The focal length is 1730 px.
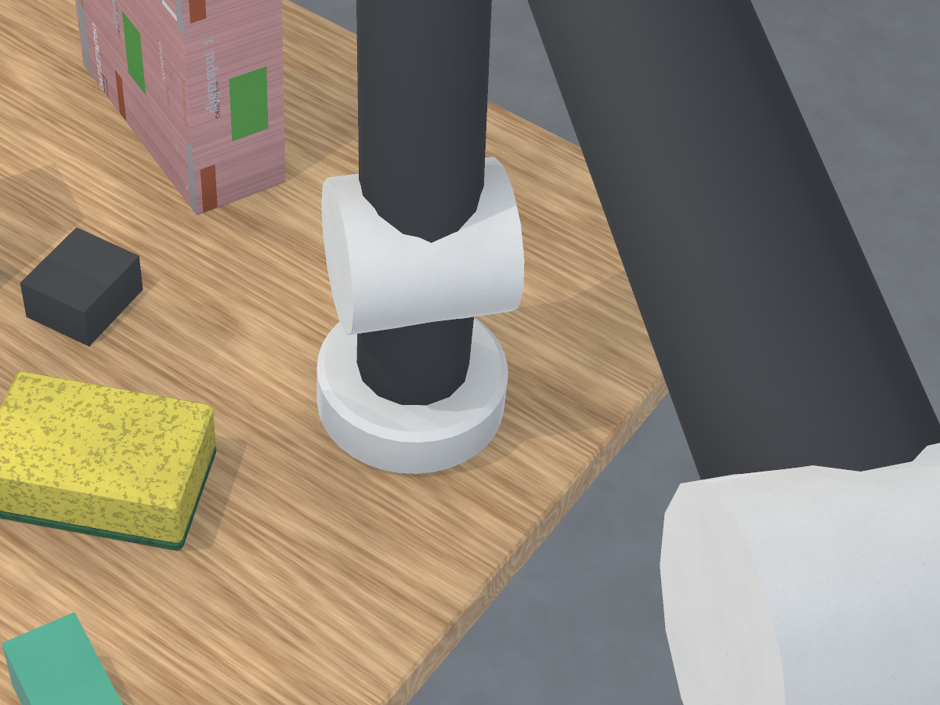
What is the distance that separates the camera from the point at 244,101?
101.1 cm

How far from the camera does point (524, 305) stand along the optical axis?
3.355 feet

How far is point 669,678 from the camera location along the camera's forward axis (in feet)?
5.532

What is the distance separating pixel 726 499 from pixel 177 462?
525 millimetres

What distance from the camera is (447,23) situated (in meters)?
0.759

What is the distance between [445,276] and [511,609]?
0.935m

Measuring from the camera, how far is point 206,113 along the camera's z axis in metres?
1.000

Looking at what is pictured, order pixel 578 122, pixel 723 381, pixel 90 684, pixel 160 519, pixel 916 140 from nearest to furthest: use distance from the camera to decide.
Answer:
pixel 723 381, pixel 578 122, pixel 90 684, pixel 160 519, pixel 916 140

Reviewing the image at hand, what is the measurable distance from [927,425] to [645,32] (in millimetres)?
135

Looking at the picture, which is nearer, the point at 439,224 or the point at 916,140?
the point at 439,224

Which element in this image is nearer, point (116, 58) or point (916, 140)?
point (116, 58)

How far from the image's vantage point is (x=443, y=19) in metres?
0.757

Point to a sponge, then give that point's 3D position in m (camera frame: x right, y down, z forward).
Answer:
(103, 460), at (-0.186, 0.055, 0.878)

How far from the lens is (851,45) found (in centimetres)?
236.9

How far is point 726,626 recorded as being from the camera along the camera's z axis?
0.405m

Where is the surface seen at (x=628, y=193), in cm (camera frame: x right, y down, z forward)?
(4.3, -4.3, 46.8)

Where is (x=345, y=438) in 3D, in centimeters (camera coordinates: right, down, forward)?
(-6.7, 4.6, 92.8)

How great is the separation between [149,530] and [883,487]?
0.550m
